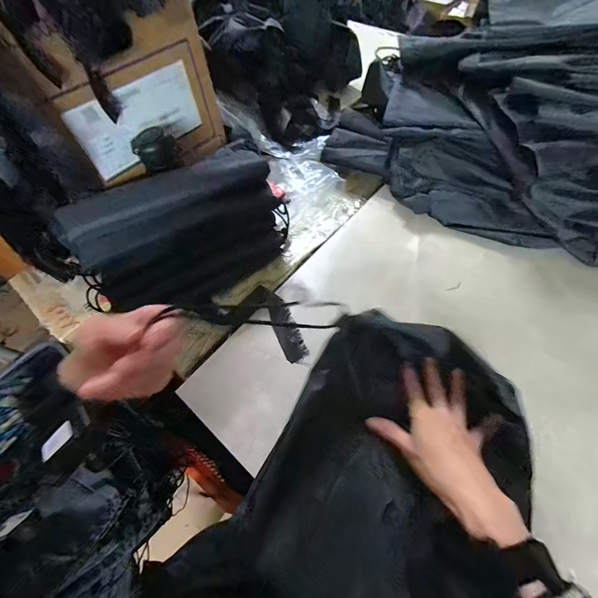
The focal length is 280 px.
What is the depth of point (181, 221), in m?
0.371
